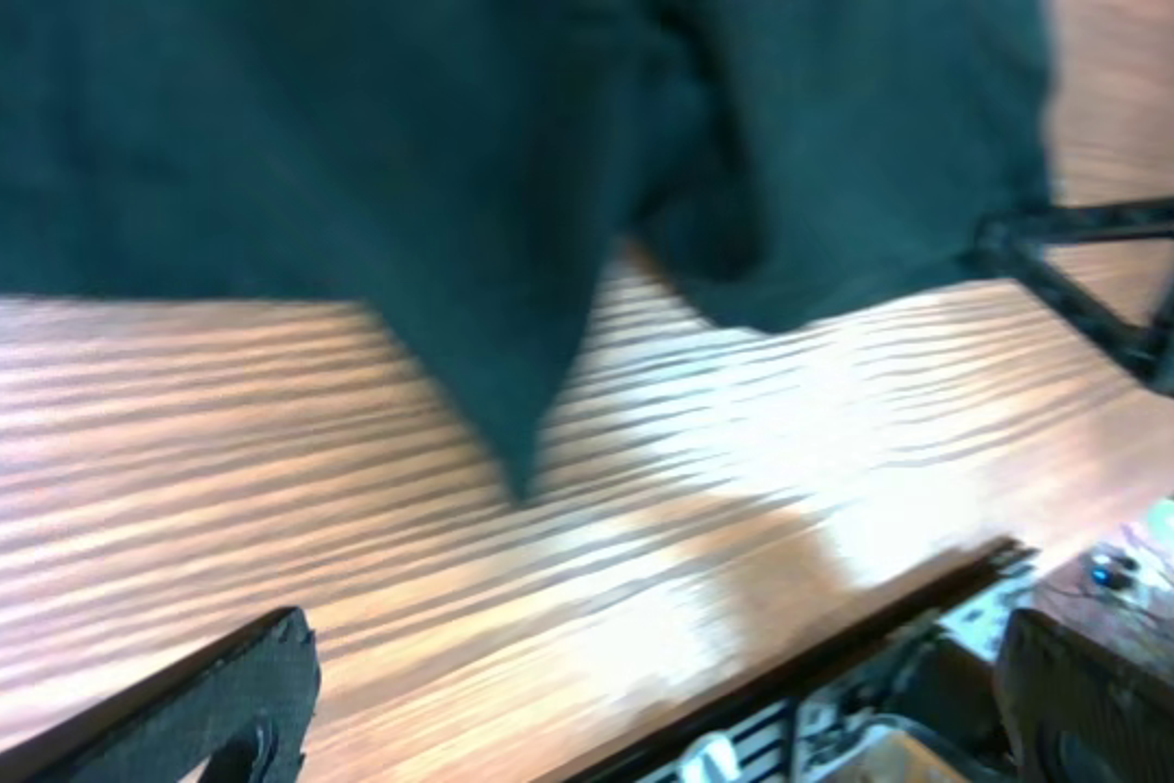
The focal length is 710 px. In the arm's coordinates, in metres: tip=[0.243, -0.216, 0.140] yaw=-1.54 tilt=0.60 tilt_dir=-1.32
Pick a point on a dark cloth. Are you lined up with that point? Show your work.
Dark cloth: at (396, 153)
Spot straight below the gripper: (380, 364)
Error right in the image ≈ 0.011 m
Error up in the image ≈ 0.061 m
Image right, in the arm's axes = (cos(yaw), sin(yaw)) = (cos(-1.54), sin(-1.54)) = (0.031, -1.000)
Image up, in the arm's axes = (-sin(yaw), cos(yaw)) = (1.000, 0.031)
Move = error right × image right + error up × image up = 0.011 × (0.031, -1.000) + 0.061 × (1.000, 0.031) = (0.061, -0.009) m
Goal = tip + move = (0.243, -0.216) + (0.061, -0.009) = (0.304, -0.225) m
Length of the move = √(0.061² + (-0.009)²) = 0.062 m
Lined up (within 0.02 m)? 0.062 ≥ 0.02, so no
